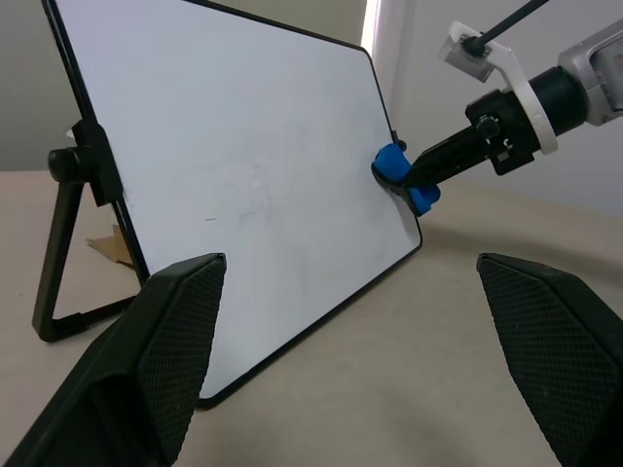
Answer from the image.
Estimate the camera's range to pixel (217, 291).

9.6 cm

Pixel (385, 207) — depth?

32.8 cm

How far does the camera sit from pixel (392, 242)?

32.5 cm

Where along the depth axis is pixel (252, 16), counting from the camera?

23.9 cm

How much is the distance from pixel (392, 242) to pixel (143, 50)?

22.7 cm

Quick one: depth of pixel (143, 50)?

18.1 cm

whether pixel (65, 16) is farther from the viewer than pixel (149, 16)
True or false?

False

